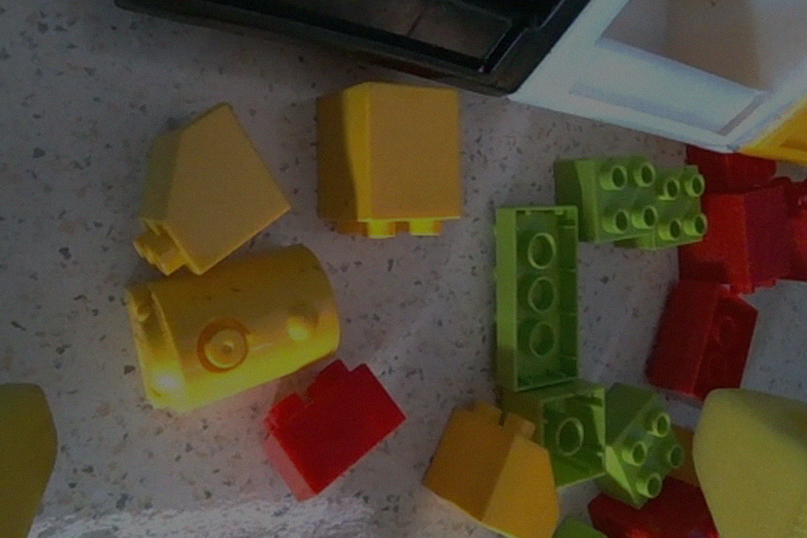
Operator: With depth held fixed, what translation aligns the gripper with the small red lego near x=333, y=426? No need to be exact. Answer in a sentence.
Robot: To point right at the small red lego near x=333, y=426, I need to shift 1 centimetre left and 6 centimetres down.
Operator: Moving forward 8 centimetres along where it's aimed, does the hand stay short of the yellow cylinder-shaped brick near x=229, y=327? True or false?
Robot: False
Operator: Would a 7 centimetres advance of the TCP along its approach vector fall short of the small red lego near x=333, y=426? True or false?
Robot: False
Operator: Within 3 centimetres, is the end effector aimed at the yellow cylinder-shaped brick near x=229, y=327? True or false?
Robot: False
